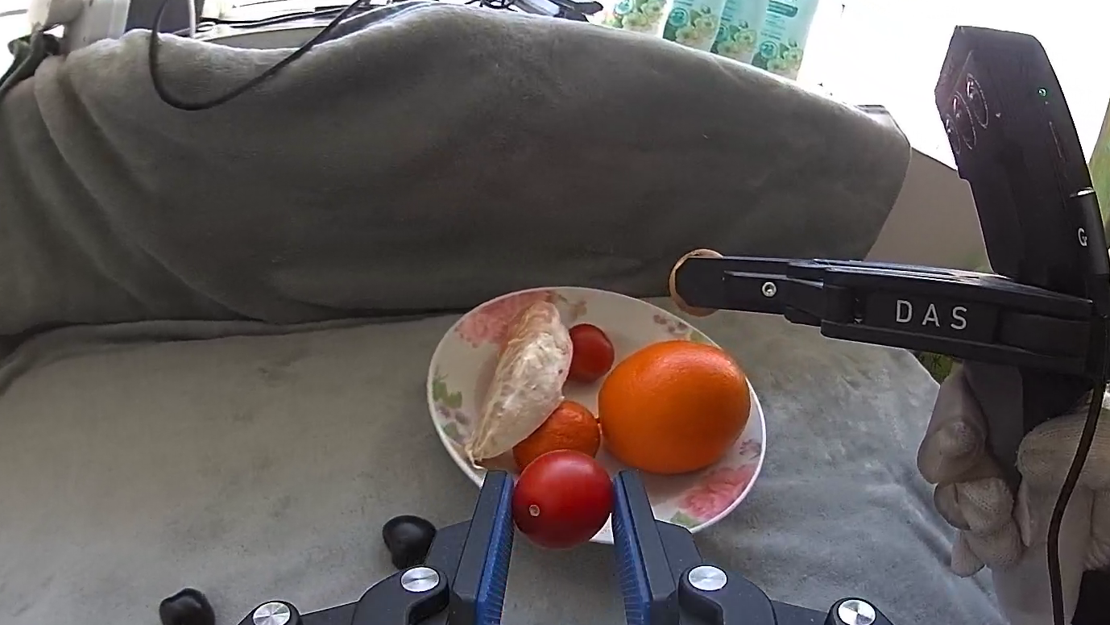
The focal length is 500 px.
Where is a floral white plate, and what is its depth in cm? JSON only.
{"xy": [695, 499], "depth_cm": 22.1}
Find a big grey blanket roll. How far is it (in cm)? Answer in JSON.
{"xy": [441, 157], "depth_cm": 24.9}
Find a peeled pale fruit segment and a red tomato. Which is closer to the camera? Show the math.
Peeled pale fruit segment: at (525, 390), depth ≈ 20.5 cm
Red tomato: at (561, 503), depth ≈ 11.1 cm
Compare the depths: 11.1 < 20.5
Answer: red tomato
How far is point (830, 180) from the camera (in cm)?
37.4
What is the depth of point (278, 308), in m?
0.285
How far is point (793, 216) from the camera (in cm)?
39.1
